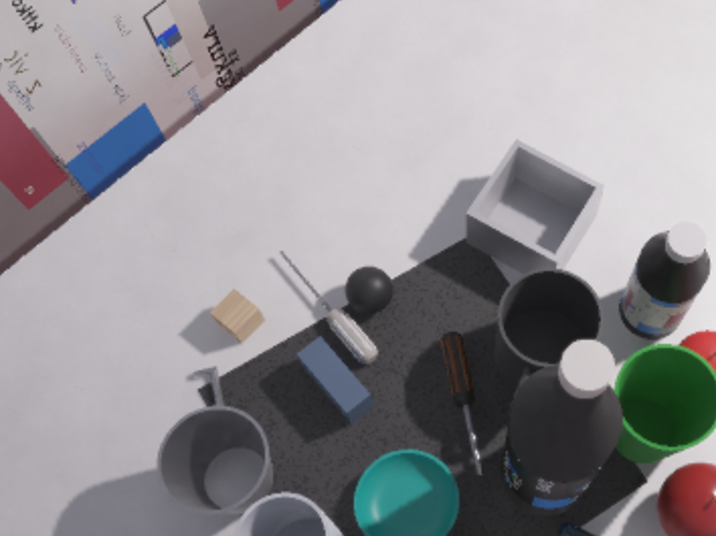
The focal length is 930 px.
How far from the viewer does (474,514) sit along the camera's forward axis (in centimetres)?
76.8

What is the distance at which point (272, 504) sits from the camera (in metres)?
0.701

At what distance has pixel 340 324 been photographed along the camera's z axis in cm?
83.2

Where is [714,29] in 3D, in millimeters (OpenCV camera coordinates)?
(372, -250, 943)

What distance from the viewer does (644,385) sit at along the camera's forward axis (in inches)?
29.96

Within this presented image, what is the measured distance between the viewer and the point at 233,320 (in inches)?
32.80

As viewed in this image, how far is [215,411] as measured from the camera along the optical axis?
74.9 cm

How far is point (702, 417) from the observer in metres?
0.707

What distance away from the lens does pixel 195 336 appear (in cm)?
86.3

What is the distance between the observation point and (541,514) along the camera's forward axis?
756 millimetres
